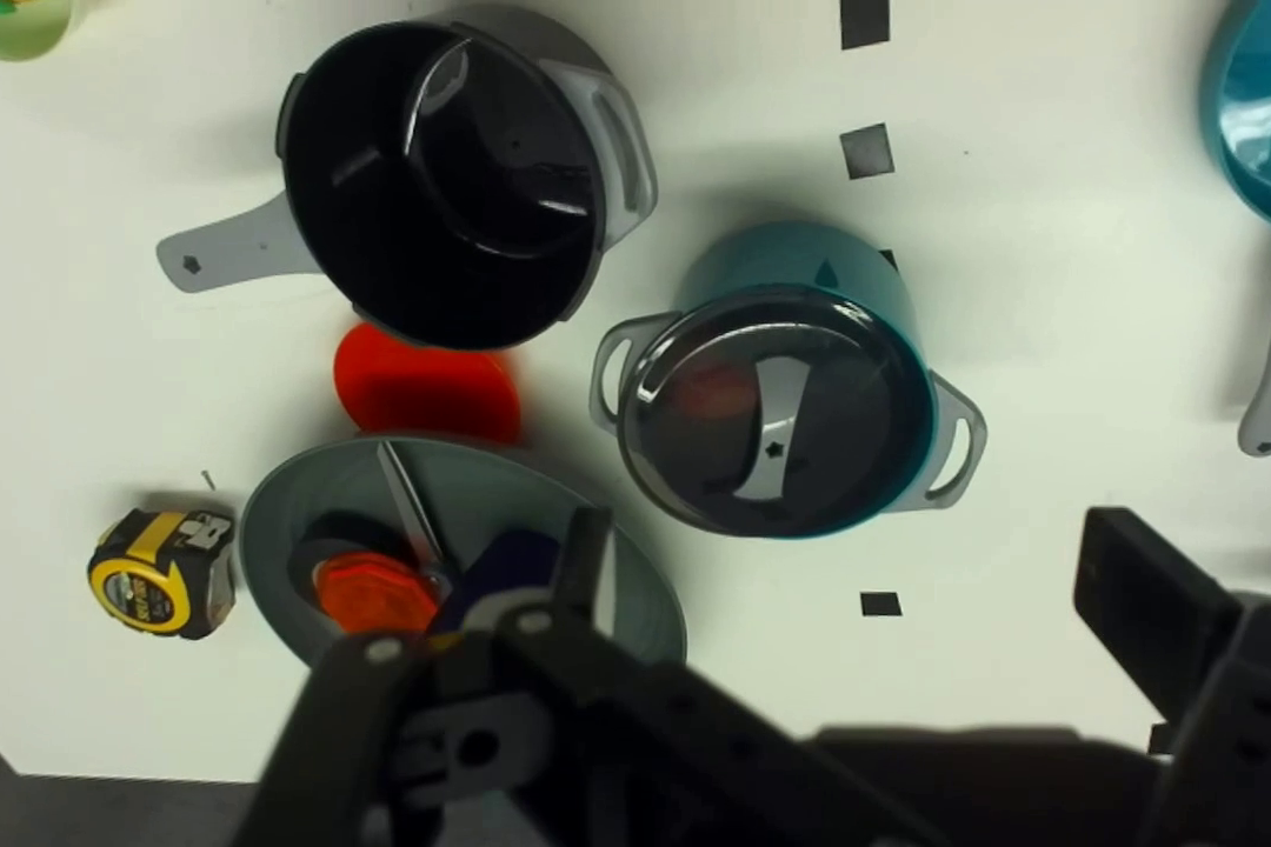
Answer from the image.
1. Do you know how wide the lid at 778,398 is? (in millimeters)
114 millimeters
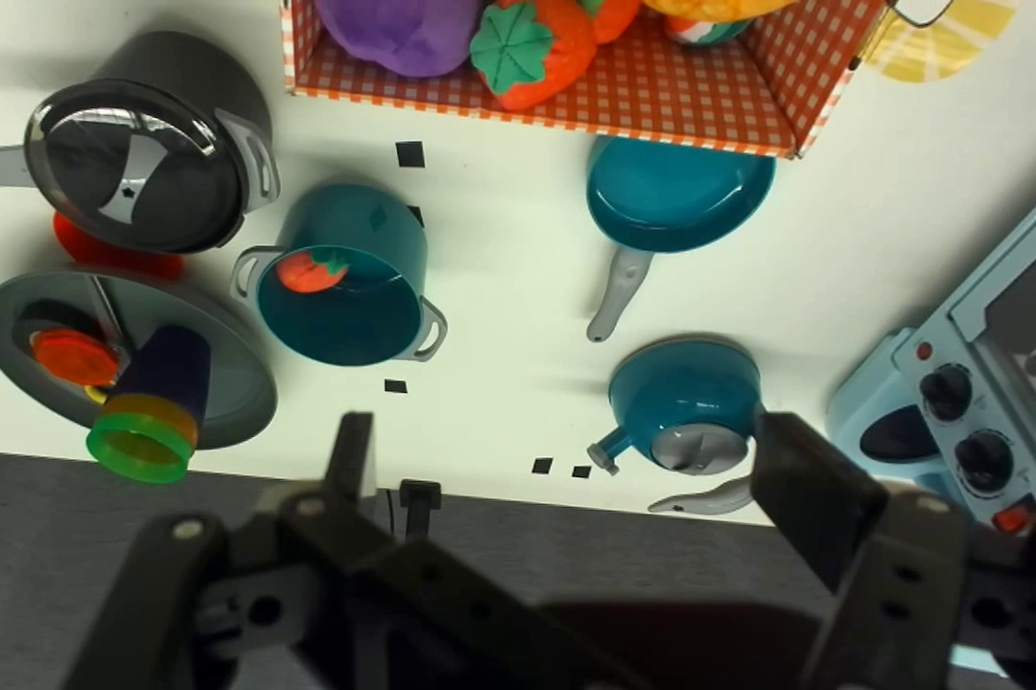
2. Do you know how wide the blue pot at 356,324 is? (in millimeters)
141 millimeters
